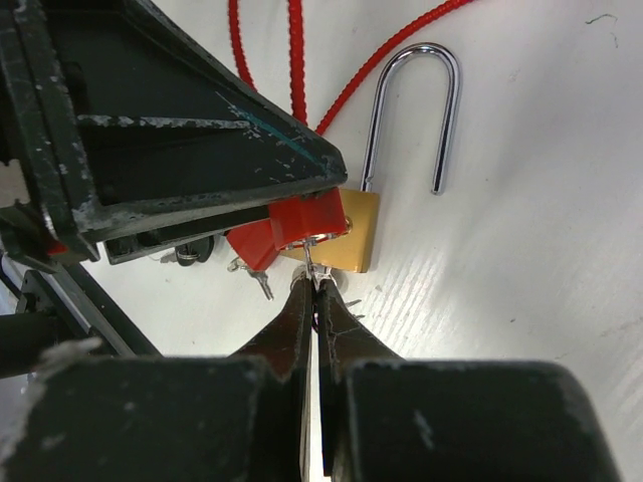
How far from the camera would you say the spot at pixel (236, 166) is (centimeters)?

~11.3 cm.

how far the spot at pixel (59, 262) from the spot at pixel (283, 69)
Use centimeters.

~20.3 cm.

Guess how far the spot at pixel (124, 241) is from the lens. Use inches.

~5.3 in.

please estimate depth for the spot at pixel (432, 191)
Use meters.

~0.200 m.

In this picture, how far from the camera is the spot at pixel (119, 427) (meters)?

~0.031 m.

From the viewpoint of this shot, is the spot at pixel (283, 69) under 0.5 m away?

Yep.

